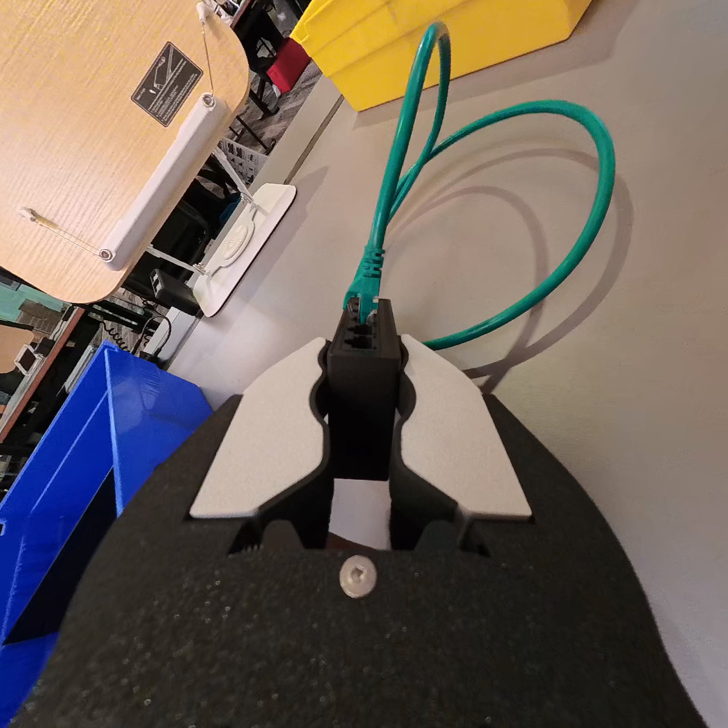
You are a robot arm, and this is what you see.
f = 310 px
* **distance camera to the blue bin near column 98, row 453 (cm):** 33.9
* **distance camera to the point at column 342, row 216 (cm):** 32.4
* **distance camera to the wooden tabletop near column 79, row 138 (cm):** 31.3
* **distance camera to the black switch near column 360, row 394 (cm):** 10.2
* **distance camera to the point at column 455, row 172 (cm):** 24.2
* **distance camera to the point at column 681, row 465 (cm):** 10.8
